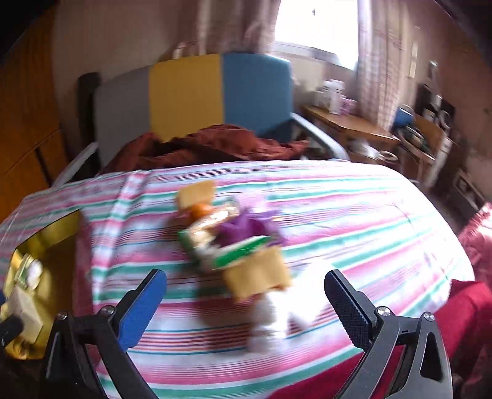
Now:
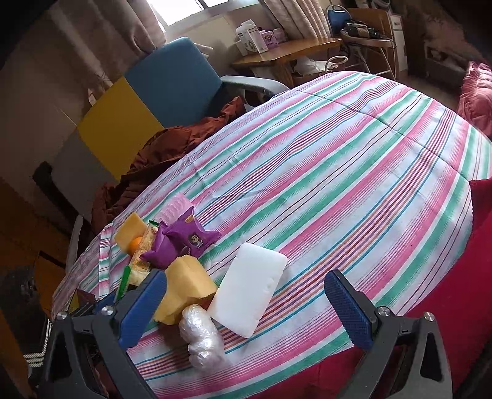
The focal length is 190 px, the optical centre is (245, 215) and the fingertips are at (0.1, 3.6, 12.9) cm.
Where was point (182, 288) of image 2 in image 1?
[276, 274]
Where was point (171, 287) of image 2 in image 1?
[264, 270]
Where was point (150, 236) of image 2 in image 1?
[229, 212]
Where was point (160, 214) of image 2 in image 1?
[225, 196]
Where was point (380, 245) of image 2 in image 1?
[393, 295]
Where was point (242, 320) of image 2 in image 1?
[305, 315]
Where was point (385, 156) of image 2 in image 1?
[407, 245]
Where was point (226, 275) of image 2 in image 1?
[299, 275]
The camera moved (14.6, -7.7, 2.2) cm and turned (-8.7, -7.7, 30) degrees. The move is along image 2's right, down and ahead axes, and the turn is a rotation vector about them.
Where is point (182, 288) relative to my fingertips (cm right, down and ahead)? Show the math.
Match in image 1: (276, 274)
Lens distortion: small
Corrected for the turn = (276, 274) rotated by (8.7, 7.7, -30) degrees = (319, 217)
Parallax in x = 319 − 182 = 137 px
Pixels from centre = 319 − 245 = 74 px
Depth = (focal length × move right − pixels from centre × move ahead) ÷ parallax = (190 × 14.6 − 74 × 2.2) ÷ 137 = (2774 − 162.8) ÷ 137 = 2611.2 ÷ 137 = 19.1 cm
Right of the camera ≈ -6.9 cm
Down from the camera ≈ 8.1 cm
Offset = (right, down, depth) − fingertips = (-6.9, 8.1, 19.1) − (0.1, 3.6, 12.9) = (-7.0, 4.5, 6.2) cm
Is that point where the fingertips would close? no
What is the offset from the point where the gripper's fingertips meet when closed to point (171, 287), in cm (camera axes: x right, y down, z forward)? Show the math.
Match in image 1: (264, 270)
Lens distortion: significant, but it mostly cancels in the depth
Corrected for the turn = (264, 270) rotated by (8.7, 7.7, -30) degrees = (306, 219)
Parallax in x = 306 − 171 = 135 px
Pixels from centre = 306 − 245 = 61 px
Depth = (focal length × move right − pixels from centre × move ahead) ÷ parallax = (190 × 14.6 − 61 × 2.2) ÷ 135 = (2774 − 134.2) ÷ 135 = 2639.8 ÷ 135 = 19.6 cm
Right of the camera ≈ -8.5 cm
Down from the camera ≈ 8.4 cm
Offset = (right, down, depth) − fingertips = (-8.5, 8.4, 19.6) − (0.1, 3.6, 12.9) = (-8.6, 4.8, 6.7) cm
Is that point where the fingertips would close? no
